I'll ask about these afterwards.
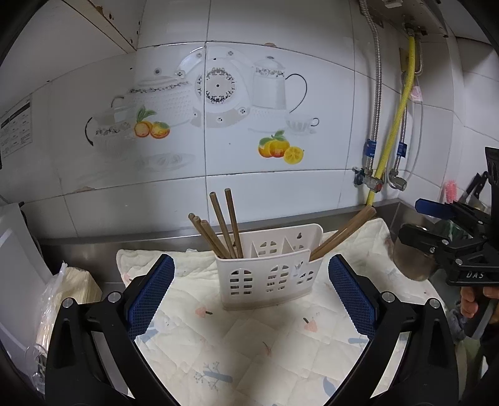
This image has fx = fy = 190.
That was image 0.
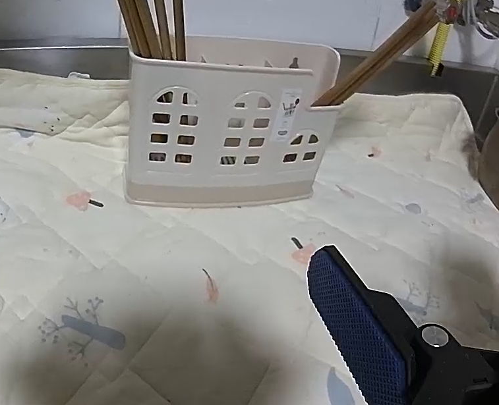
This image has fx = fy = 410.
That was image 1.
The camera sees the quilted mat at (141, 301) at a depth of 28.4 cm.
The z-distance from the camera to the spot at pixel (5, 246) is 27.9 cm.
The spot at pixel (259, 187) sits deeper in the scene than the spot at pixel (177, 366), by 13.3 cm.
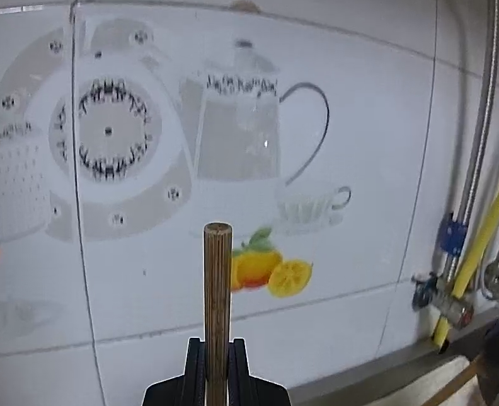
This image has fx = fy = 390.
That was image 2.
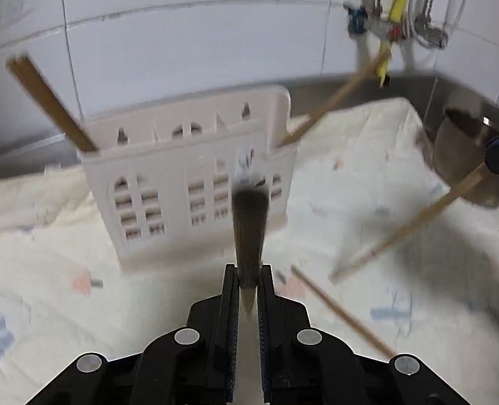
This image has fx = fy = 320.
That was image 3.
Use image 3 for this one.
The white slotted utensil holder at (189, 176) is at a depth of 24.8 cm.
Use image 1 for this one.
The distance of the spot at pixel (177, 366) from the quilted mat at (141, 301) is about 5.8 cm.
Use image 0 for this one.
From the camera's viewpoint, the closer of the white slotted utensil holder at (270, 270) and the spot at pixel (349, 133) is the white slotted utensil holder at (270, 270).
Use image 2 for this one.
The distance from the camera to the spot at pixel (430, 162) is 38.4 cm.
